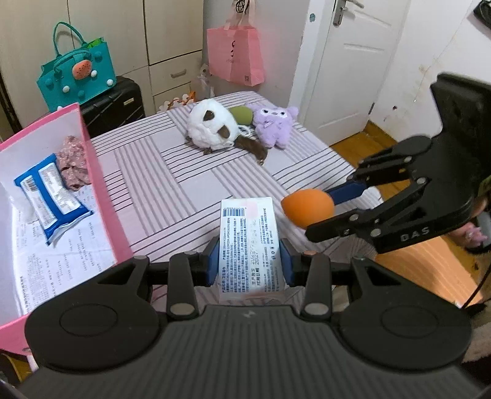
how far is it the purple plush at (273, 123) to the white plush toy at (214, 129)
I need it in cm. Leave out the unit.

11

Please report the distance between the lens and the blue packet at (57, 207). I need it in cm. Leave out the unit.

23

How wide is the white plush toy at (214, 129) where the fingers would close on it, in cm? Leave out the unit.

9

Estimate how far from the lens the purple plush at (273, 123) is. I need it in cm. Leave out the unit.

38

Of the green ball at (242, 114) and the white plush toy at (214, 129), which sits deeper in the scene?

green ball

